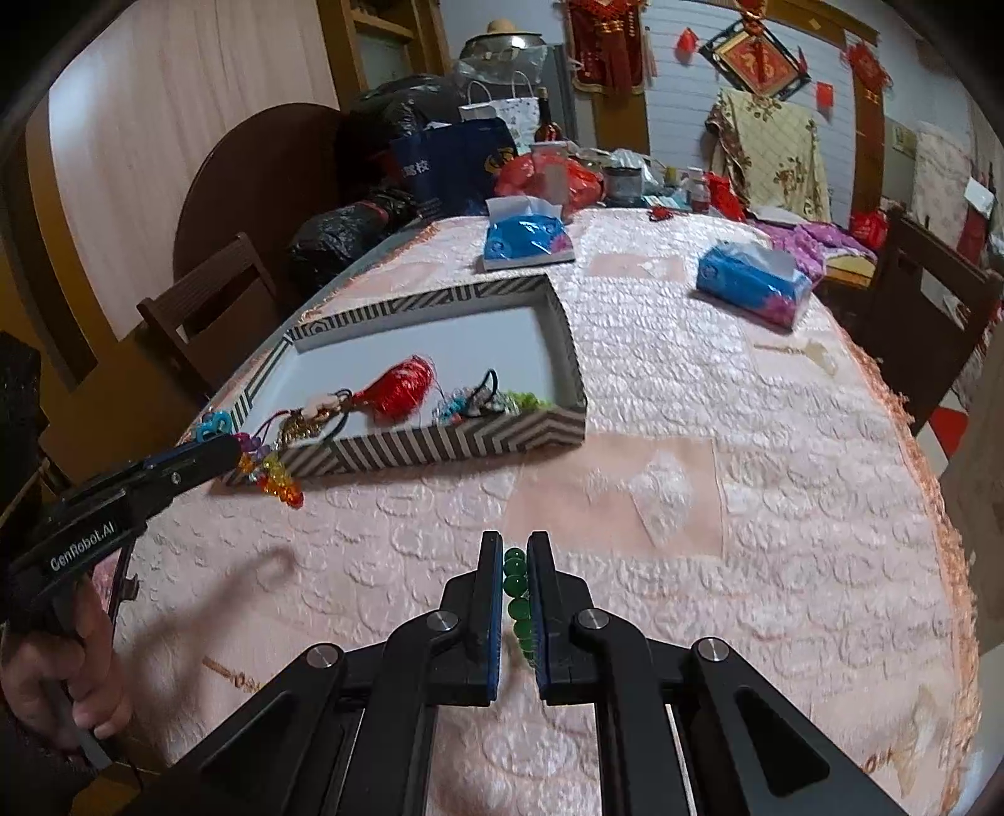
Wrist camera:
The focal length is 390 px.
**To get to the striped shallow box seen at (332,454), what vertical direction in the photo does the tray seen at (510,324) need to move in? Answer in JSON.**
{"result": "down"}

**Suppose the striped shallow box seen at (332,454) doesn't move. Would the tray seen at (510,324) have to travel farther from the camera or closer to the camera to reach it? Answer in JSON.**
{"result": "closer"}

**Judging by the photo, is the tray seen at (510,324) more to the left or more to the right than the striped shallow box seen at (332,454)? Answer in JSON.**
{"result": "right"}

